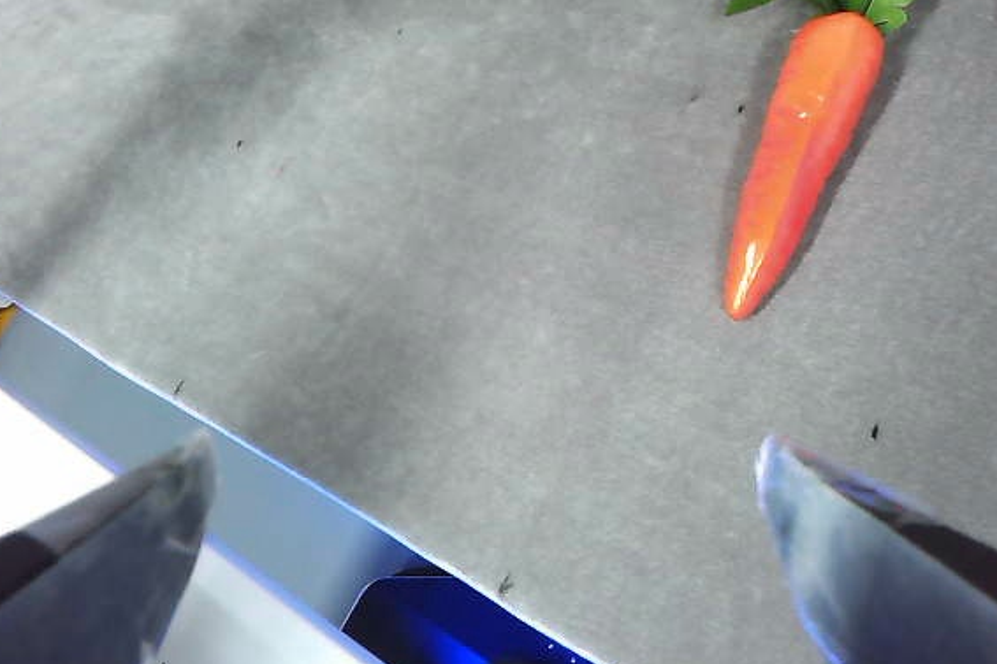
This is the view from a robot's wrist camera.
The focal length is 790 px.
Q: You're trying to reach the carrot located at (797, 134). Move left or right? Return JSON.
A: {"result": "right"}
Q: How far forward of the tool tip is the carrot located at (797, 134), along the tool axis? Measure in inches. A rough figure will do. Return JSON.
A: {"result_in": 9}
